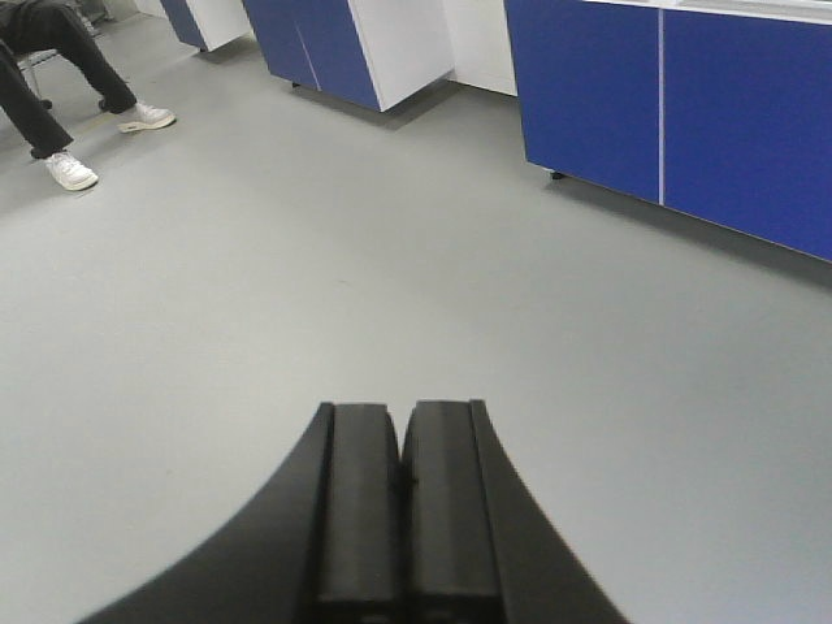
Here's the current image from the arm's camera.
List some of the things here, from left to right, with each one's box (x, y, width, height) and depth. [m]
white sneaker: [44, 151, 55, 40]; 2.429 m
white sneaker: [118, 101, 59, 32]; 2.713 m
blue cabinet: [244, 0, 210, 110]; 1.999 m
blue cabinet: [506, 0, 153, 202]; 1.339 m
blue cabinet: [666, 12, 166, 247]; 1.114 m

